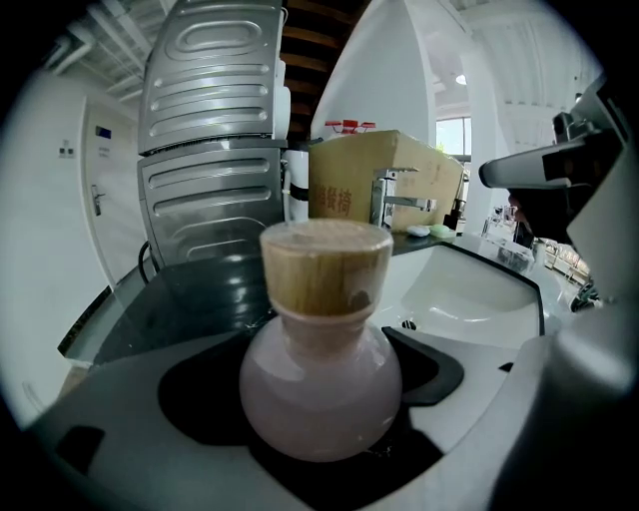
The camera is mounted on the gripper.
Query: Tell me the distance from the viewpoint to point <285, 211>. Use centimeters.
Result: 53.6 cm
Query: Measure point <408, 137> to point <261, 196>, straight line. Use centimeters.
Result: 48.1 cm
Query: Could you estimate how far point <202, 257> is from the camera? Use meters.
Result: 0.460 m
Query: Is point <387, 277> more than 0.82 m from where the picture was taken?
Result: no
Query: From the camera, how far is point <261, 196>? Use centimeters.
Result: 47.4 cm
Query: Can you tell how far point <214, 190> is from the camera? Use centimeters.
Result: 40.1 cm
